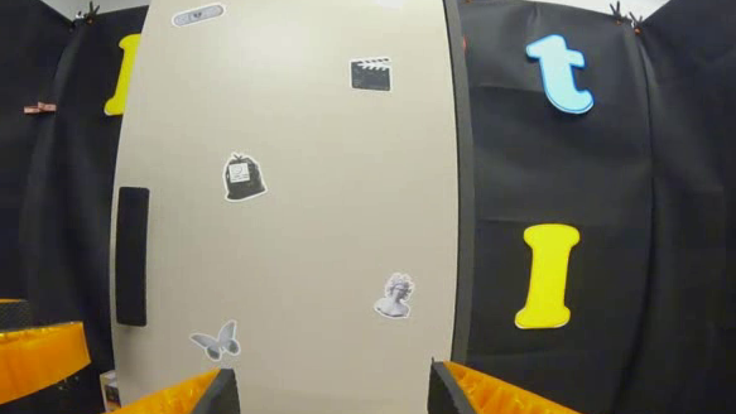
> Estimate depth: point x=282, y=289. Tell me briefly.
Approximately 36.7cm.
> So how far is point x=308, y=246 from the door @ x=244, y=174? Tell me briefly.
Roughly 10.1cm.
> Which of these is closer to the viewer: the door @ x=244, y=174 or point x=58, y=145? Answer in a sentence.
The door @ x=244, y=174 is the nearer one.
